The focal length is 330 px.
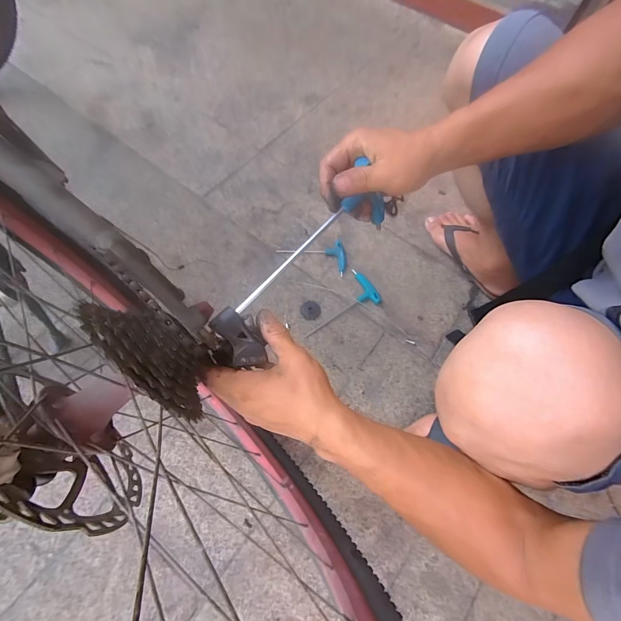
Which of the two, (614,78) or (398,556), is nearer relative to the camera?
(614,78)

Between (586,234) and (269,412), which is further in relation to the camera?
(586,234)

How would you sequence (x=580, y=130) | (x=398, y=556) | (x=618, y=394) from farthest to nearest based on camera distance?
(x=398, y=556)
(x=580, y=130)
(x=618, y=394)

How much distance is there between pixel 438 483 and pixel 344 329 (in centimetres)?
37.9

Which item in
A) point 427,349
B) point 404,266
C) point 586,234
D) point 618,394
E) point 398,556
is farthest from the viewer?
point 404,266

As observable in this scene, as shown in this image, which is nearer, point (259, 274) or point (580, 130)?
point (580, 130)

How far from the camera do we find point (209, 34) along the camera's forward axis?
967mm

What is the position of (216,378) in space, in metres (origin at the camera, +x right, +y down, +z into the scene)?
(-0.082, 0.059, 0.289)

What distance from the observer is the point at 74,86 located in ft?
2.832

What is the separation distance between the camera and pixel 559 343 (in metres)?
0.204

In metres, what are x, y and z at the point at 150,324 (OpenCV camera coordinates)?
(-0.118, 0.010, 0.244)

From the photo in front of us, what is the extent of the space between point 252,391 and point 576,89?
0.368 m

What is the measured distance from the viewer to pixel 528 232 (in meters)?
0.437

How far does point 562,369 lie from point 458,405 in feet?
0.220

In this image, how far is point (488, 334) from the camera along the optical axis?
0.228 metres

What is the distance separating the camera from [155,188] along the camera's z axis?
2.437 ft

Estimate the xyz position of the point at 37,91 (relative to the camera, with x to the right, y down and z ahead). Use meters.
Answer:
(-0.695, -0.557, 0.842)

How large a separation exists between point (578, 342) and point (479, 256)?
1.484 feet

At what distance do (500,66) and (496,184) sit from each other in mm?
125

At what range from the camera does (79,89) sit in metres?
0.859

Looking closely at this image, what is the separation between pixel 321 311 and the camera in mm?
645

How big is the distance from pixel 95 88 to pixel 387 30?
86.7 cm

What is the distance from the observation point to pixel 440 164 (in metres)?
0.318
